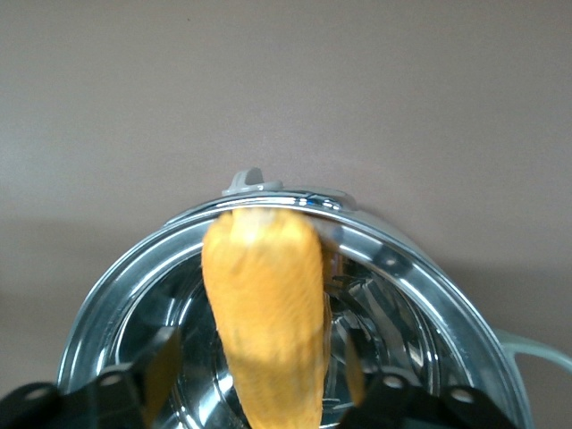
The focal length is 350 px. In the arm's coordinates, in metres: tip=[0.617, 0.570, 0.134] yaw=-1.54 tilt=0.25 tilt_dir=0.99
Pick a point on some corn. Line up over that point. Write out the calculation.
Corn: at (264, 313)
Spot straight below the gripper: (265, 341)
Error right in the picture ~ 0.004 m
Error up in the picture ~ 0.018 m
Picture right, in the arm's axes = (cos(yaw), sin(yaw)) = (cos(-1.54), sin(-1.54)) = (0.031, -1.000)
Picture up, in the arm's axes = (-sin(yaw), cos(yaw)) = (1.000, 0.031)
Move = error right * picture right + error up * picture up = 0.004 * (0.031, -1.000) + 0.018 * (1.000, 0.031) = (0.018, -0.003) m
Target = tip + move = (0.617, 0.570) + (0.018, -0.003) = (0.635, 0.567) m
Length of the move = sqrt(0.018**2 + (-0.003)**2) = 0.018 m
Lined up to begin with (within 0.02 m)? 0.018 < 0.02, so yes
